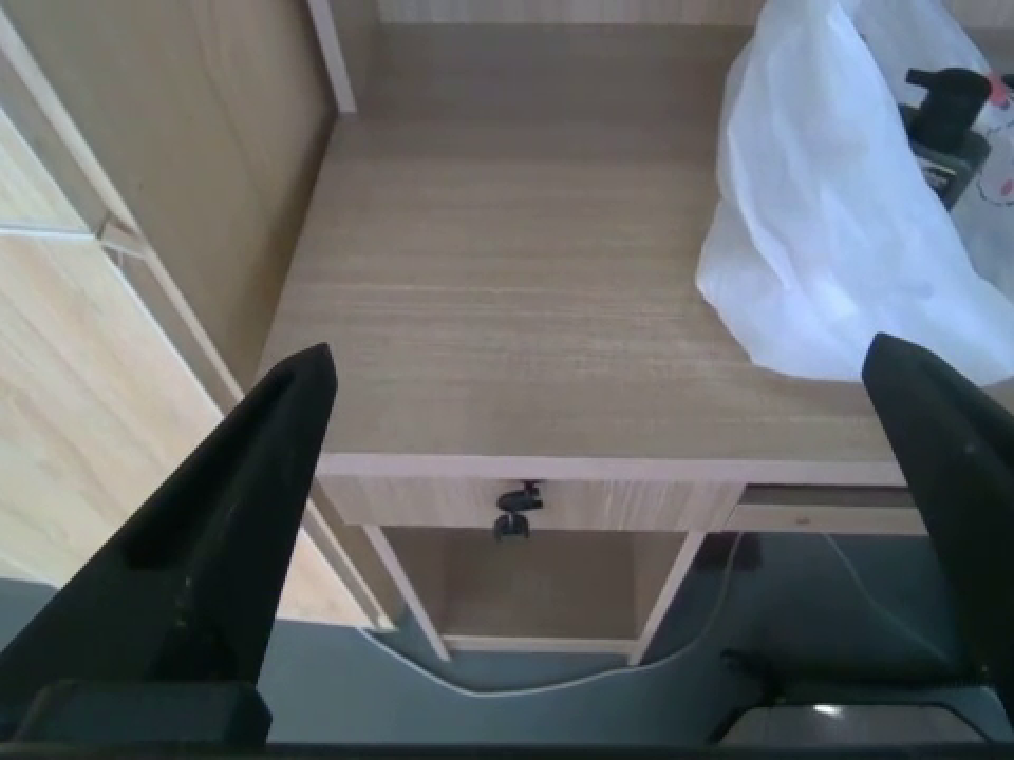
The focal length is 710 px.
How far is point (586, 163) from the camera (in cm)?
55.5
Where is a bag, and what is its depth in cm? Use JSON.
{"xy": [843, 262], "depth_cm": 39.3}
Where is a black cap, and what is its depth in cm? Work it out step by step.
Position in the image: (958, 85)
Edges: (948, 68), (952, 152)
Size in pixels = sqrt((952 - 948)^2 + (152 - 68)^2) = 84 px
True size ≈ 4.7 cm
Depth = focal length * true size / size in pixels = 710 * 4.7 / 84 = 39.7 cm
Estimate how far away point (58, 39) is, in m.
0.308
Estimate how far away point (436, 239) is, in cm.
50.7
